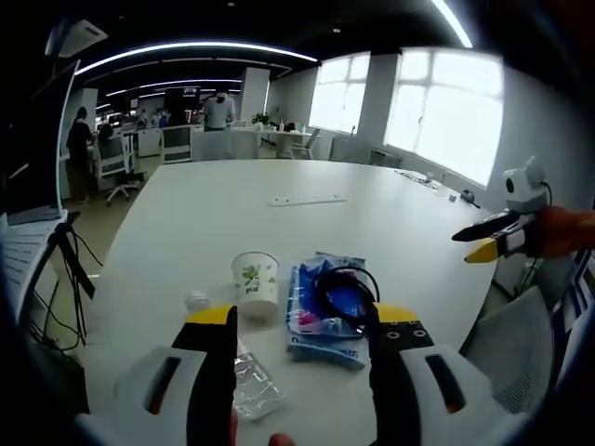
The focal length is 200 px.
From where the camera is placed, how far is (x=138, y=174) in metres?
2.28

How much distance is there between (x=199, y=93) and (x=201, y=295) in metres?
3.58

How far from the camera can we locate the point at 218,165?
88.9 cm

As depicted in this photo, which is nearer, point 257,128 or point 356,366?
point 356,366

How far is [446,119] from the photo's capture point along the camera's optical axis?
1870mm

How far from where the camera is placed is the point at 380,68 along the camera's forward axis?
96.04 inches

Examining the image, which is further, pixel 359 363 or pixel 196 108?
pixel 196 108

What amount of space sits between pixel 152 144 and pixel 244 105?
2.94m

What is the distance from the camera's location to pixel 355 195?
0.78 meters

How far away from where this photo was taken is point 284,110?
18.195ft

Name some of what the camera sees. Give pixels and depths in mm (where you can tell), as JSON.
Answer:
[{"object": "cup", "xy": [257, 285], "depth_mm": 238}, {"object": "bottle", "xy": [253, 386]}, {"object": "table", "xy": [372, 213], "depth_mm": 645}, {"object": "packet", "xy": [312, 330], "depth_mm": 219}]

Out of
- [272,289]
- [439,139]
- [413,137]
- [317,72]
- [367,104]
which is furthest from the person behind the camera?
[317,72]

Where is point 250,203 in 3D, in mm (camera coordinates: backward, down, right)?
(-564, -52, -158)

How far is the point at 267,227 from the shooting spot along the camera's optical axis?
469 millimetres

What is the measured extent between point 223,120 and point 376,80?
2.63 meters

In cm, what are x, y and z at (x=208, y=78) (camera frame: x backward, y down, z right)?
(-462.5, -473.1, -314.6)

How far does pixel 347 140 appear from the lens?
2.34 metres

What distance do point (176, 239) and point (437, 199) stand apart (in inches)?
52.97
